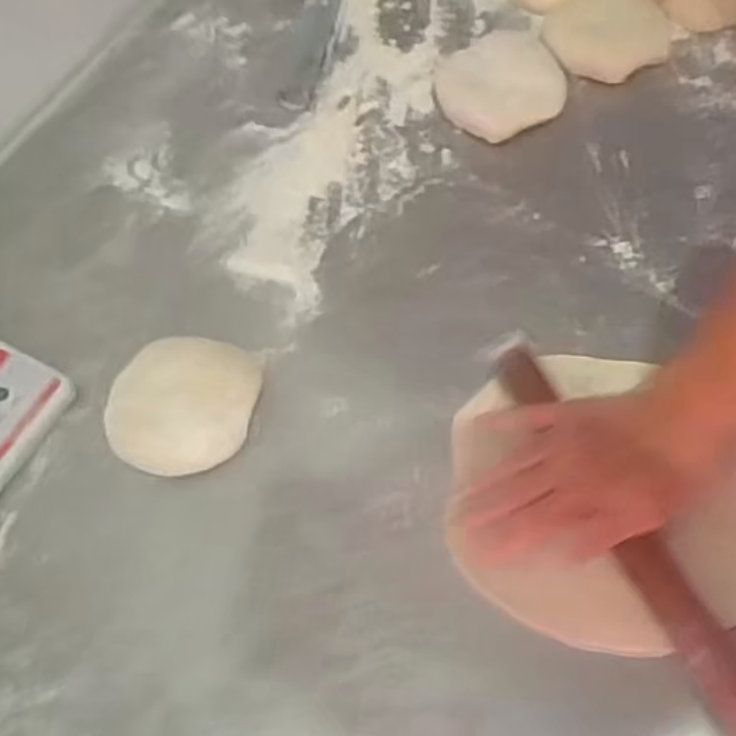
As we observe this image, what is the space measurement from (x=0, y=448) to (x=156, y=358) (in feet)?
0.390

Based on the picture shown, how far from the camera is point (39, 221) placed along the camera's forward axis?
0.694m

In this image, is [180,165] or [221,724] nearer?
[221,724]

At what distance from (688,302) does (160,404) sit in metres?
0.372

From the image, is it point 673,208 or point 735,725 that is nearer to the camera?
point 735,725

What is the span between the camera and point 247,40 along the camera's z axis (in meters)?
0.739

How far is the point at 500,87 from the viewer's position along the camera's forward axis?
0.629 meters

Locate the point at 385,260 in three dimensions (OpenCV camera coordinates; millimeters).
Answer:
(21, -80, 600)

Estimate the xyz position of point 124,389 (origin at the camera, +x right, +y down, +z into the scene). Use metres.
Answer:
(-0.151, 0.017, 0.561)

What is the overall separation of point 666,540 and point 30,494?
0.427 meters

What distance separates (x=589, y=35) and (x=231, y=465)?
21.94 inches

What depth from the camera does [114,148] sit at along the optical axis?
27.76 inches

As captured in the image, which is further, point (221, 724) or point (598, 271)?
point (598, 271)

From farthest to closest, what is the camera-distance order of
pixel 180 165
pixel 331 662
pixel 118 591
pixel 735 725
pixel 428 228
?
pixel 180 165 > pixel 428 228 > pixel 118 591 > pixel 331 662 > pixel 735 725

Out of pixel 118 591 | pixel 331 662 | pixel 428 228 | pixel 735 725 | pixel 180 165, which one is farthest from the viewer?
pixel 180 165

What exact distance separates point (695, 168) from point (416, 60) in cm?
26.3

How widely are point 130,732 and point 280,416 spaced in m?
0.216

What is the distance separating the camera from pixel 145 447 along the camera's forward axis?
1.801ft

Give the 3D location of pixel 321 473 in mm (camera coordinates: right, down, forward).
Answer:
(-25, 74, 537)

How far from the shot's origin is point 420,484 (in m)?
0.514

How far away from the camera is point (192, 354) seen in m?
0.573

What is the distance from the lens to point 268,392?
1.876 feet

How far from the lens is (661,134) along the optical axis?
0.595 meters
